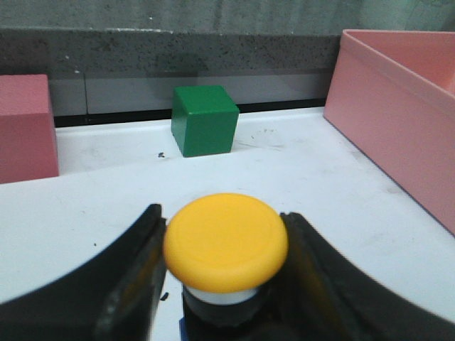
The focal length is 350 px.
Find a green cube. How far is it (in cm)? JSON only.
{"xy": [204, 110], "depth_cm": 30.2}
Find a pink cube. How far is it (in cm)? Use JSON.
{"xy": [27, 131], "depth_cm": 24.5}
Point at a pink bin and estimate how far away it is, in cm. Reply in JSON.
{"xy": [391, 99], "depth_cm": 32.3}
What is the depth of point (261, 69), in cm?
37.6
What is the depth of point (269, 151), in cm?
35.2
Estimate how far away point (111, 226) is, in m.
0.246
